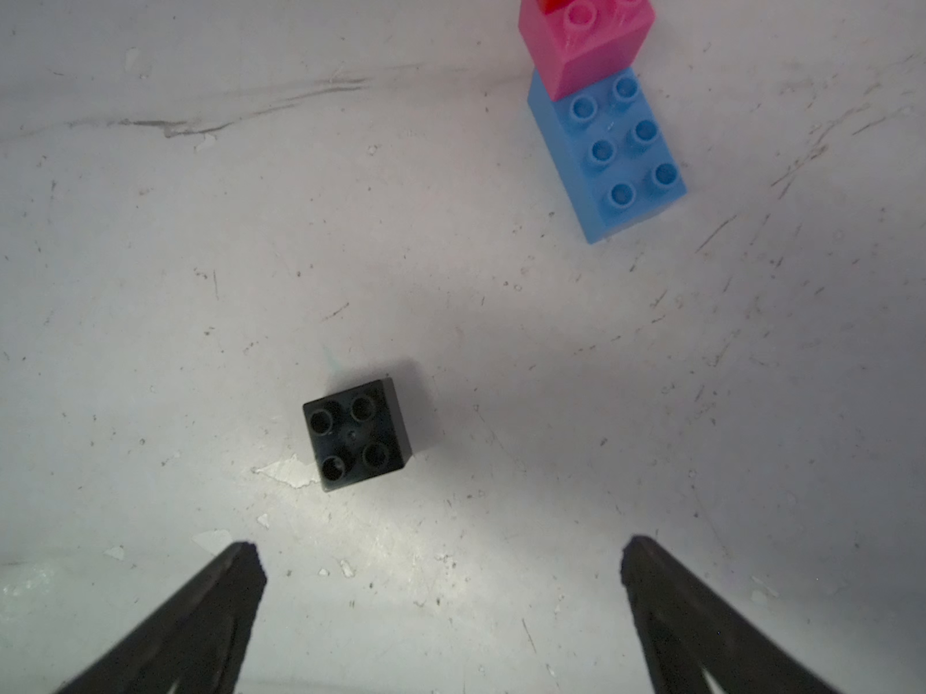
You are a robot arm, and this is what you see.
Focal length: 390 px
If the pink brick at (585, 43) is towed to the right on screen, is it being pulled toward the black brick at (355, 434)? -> no
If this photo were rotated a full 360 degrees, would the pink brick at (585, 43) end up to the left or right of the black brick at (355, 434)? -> right
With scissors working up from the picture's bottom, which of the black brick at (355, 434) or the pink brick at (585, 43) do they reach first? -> the black brick
